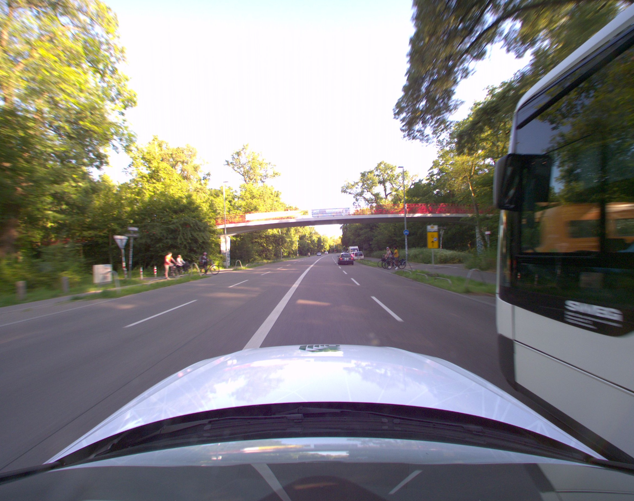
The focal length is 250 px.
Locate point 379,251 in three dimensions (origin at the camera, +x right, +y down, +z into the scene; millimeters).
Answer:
(11140, 132, 44013)

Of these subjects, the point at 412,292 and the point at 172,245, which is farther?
the point at 172,245

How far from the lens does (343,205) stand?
3183 centimetres

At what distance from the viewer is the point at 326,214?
31.9m

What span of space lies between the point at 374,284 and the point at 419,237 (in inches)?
1818

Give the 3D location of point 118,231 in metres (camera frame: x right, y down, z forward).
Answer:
(-18.69, -1.75, 23.62)

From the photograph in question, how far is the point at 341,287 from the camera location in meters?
10.6

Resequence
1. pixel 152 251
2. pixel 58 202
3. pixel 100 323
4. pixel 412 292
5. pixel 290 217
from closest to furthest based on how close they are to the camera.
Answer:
pixel 100 323 → pixel 412 292 → pixel 58 202 → pixel 152 251 → pixel 290 217

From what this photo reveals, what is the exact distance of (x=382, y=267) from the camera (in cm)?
2295

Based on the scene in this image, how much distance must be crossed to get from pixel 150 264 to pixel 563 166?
98.2 ft

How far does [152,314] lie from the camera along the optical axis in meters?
6.48

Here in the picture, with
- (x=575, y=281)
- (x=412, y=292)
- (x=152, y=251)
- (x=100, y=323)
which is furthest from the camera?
(x=152, y=251)

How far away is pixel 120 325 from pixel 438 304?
26.1 ft

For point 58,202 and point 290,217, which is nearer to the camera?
point 58,202

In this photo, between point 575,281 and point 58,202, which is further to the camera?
point 58,202

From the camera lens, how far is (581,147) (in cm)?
163

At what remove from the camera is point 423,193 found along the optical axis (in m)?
45.3

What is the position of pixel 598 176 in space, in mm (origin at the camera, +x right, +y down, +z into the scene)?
(1810, -471, 1602)

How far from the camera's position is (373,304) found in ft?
23.2

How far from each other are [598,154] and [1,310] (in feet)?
44.7

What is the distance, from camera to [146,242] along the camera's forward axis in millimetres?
23175

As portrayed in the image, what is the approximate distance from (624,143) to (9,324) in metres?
10.3

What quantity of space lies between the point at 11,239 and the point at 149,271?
8.77 meters
